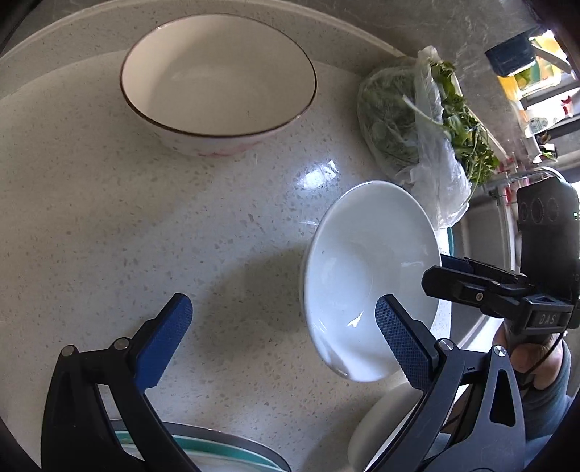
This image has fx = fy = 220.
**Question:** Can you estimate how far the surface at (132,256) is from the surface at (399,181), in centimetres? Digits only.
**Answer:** 23.2

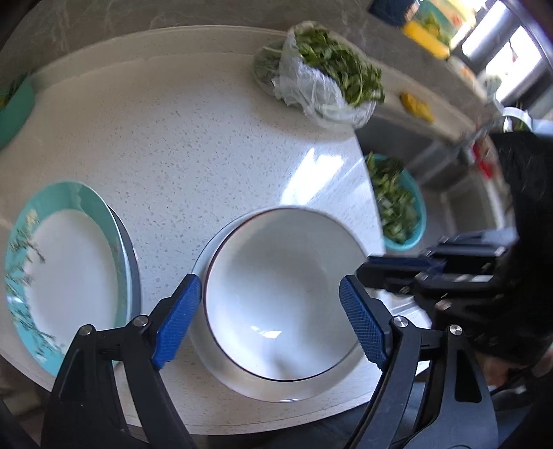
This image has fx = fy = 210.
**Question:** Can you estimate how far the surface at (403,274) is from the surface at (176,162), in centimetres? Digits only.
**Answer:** 22.2

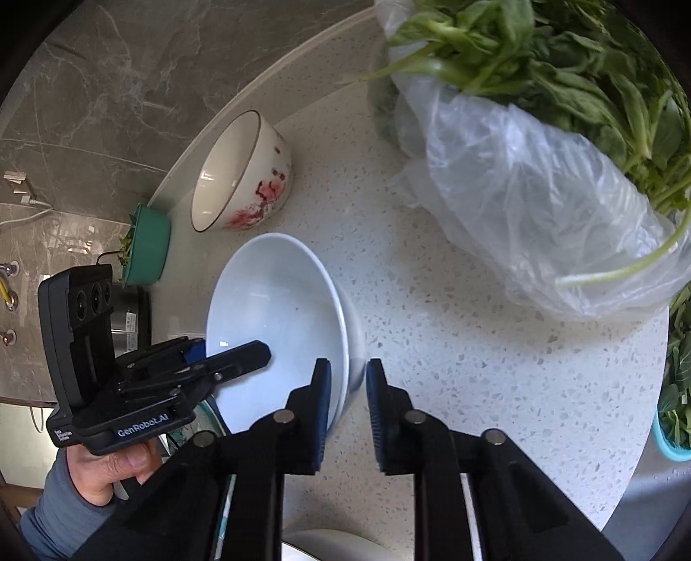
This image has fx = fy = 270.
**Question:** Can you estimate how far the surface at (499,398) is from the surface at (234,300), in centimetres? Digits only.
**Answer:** 17.1

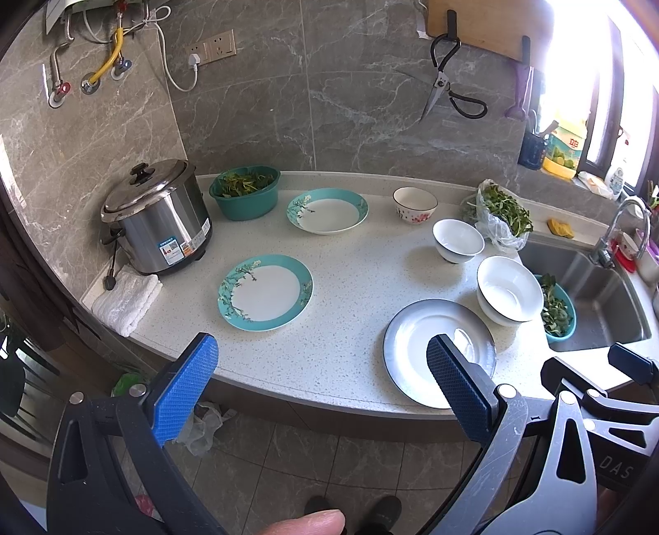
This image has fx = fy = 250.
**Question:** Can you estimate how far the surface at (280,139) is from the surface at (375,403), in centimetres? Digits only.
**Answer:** 69.7

